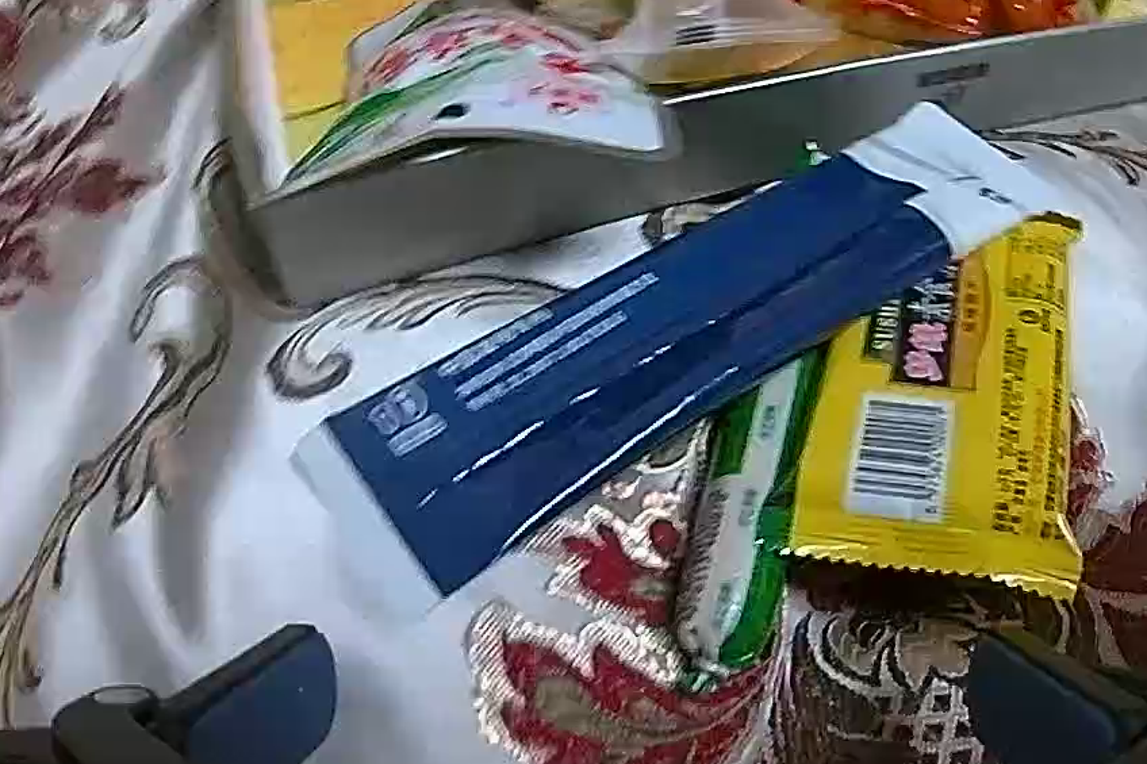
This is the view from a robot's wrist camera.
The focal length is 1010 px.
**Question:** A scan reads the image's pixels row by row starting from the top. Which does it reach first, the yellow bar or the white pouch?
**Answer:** The white pouch.

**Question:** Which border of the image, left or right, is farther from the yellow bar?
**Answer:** Left.

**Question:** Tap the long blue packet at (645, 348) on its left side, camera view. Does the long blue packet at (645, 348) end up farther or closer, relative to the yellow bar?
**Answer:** Closer.

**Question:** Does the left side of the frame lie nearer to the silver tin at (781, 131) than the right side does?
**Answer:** No.

